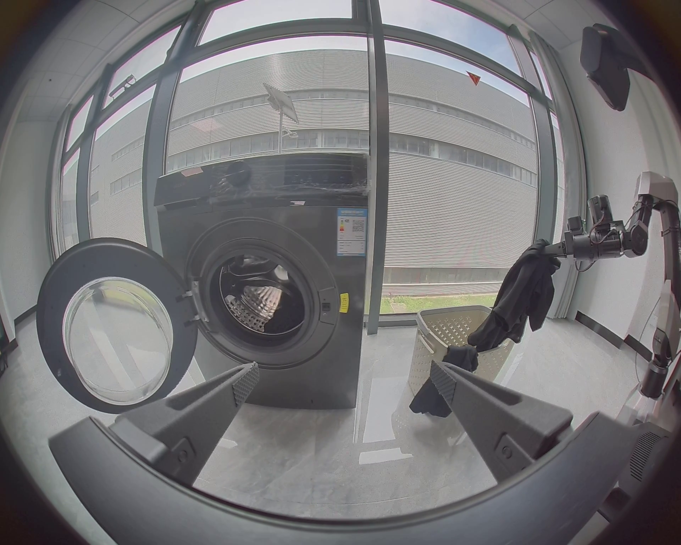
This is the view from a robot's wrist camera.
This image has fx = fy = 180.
**What's the camera depth reading for the spot at pixel (320,428)? Measure in inches. Leave out the unit.**
21.1

**Find the distance between the spot at pixel (218,180) and the spot at pixel (216,340). Measure in inches. Leave out the unit.**
18.8

**So how far away from us is the spot at pixel (405,254) in this picture? Measure in inches. Leave out the unit.**
43.3

**Which sits further from the lens, the spot at pixel (467,271) or the spot at pixel (216,340)?**
spot at pixel (467,271)

